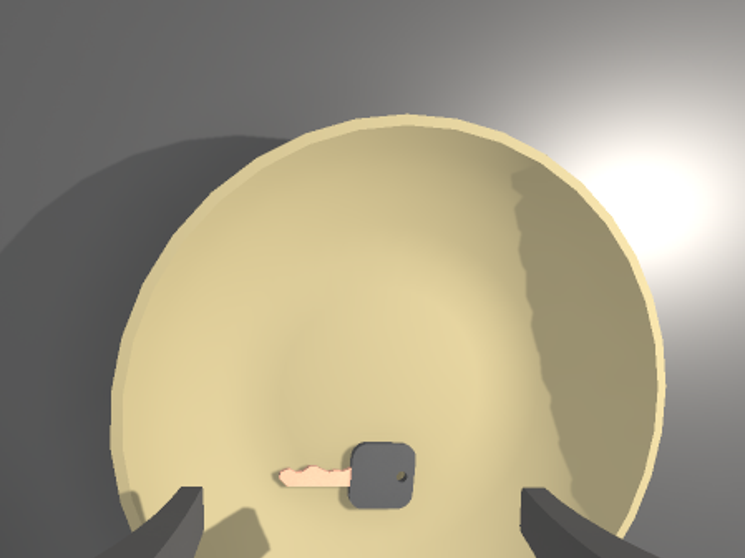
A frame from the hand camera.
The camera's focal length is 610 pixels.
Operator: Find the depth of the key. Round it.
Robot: Its depth is about 21 cm.
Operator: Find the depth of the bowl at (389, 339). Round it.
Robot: Its depth is about 21 cm.
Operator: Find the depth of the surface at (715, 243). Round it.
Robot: Its depth is about 24 cm.
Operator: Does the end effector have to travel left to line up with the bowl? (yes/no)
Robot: no
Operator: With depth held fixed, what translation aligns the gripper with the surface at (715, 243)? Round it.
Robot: That's 14 cm to the right and 7 cm up.
